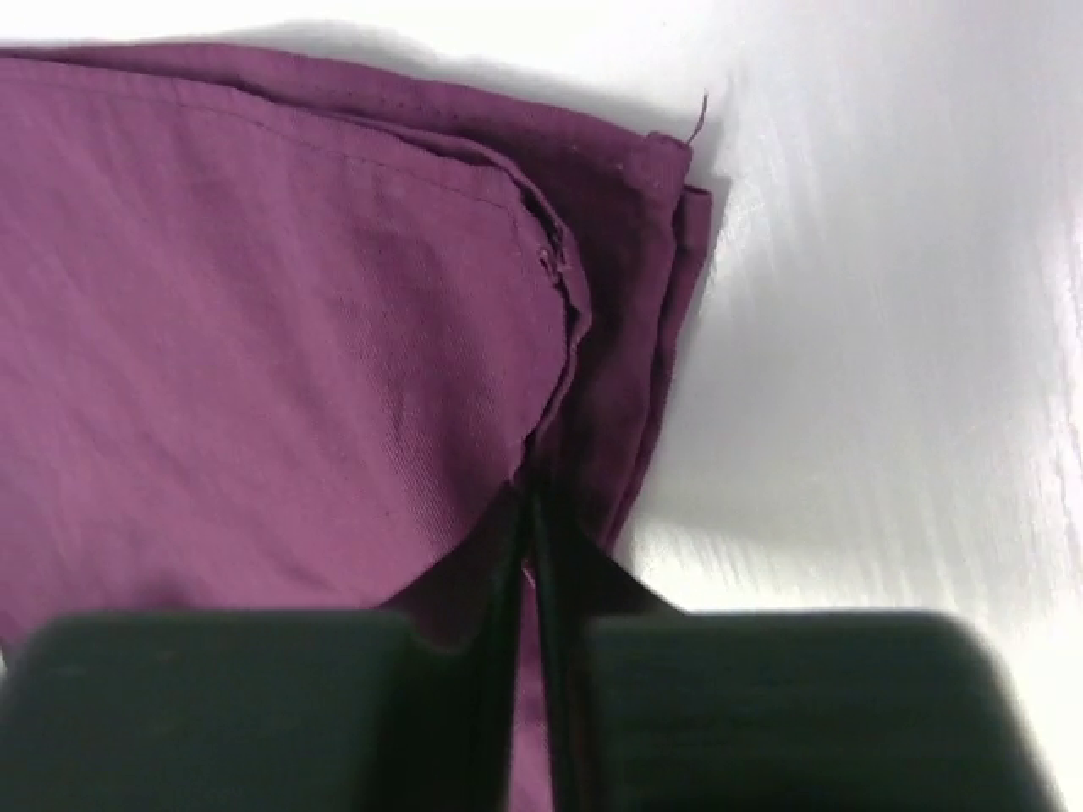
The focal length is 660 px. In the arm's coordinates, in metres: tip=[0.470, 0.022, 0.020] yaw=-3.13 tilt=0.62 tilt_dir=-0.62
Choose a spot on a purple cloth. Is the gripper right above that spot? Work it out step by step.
Purple cloth: at (317, 295)
Going straight down, the gripper lands at: (529, 492)
Offset right in the picture ≈ -0.057 m
Offset up in the picture ≈ 0.039 m
Picture right, in the arm's axes = (cos(yaw), sin(yaw)) = (cos(-3.13), sin(-3.13)) = (-1.000, -0.012)
Picture up, in the arm's axes = (-sin(yaw), cos(yaw)) = (0.012, -1.000)
Move = offset right × picture right + offset up × picture up = -0.057 × (-1.000, -0.012) + 0.039 × (0.012, -1.000) = (0.057, -0.038) m
Goal = tip + move = (0.470, 0.022) + (0.057, -0.038) = (0.527, -0.016) m
Distance to move = √(0.057² + (-0.038)²) = 0.069 m
Lined up (within 0.02 m)? 0.069 ≥ 0.02, so no
